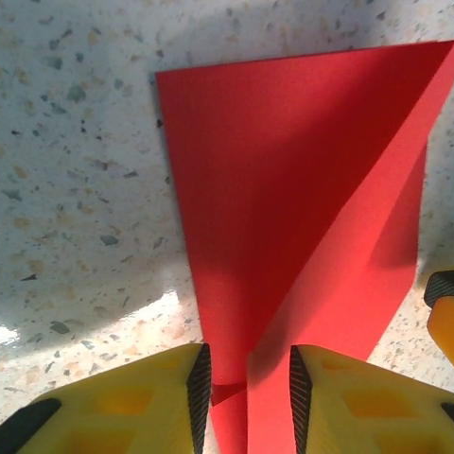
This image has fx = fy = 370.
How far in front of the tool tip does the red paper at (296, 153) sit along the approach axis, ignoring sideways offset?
Roughly 40 mm.
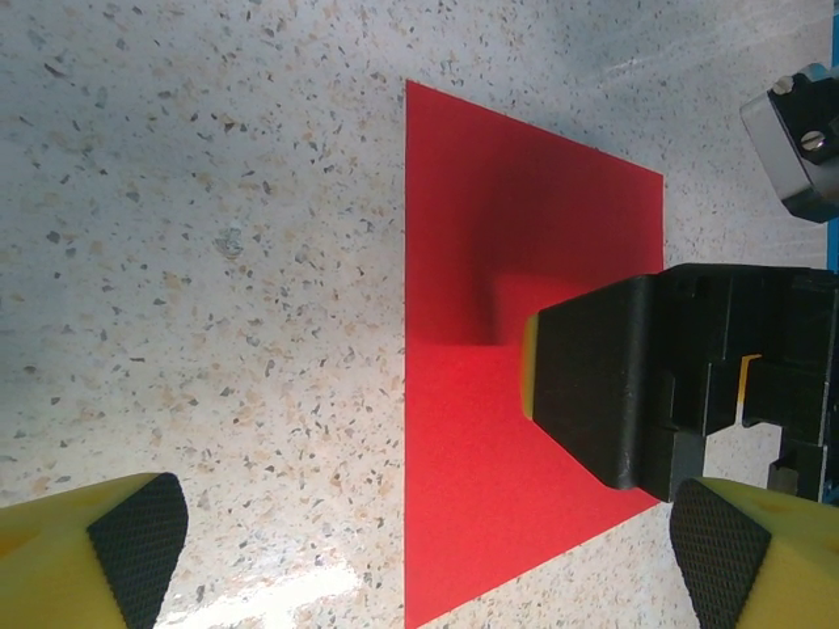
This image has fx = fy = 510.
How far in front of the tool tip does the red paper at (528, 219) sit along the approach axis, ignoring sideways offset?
Roughly 151 mm.
